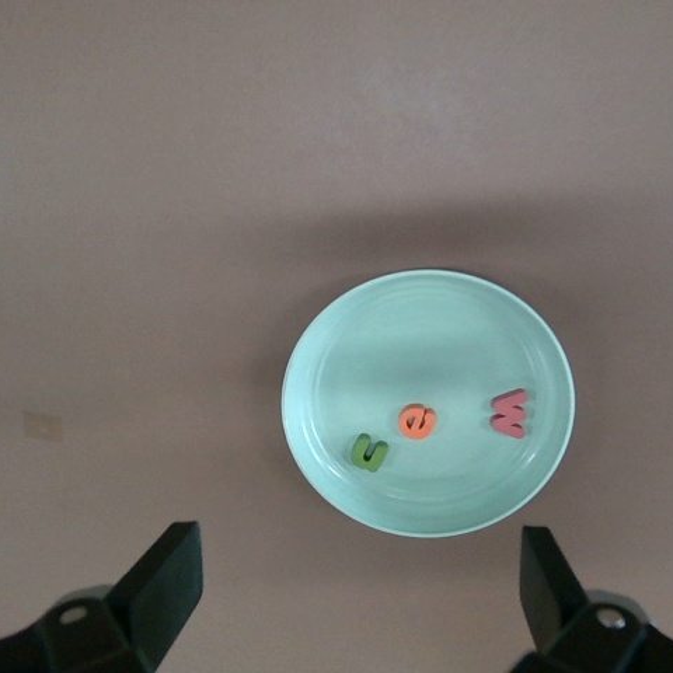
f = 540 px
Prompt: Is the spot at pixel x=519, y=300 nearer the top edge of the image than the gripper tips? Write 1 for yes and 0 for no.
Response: 1

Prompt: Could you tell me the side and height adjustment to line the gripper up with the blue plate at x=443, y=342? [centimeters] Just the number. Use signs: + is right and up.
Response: [4.2, 3.2]

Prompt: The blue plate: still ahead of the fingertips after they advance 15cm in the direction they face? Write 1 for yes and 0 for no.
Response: 1

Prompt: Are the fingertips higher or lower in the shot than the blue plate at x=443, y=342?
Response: lower

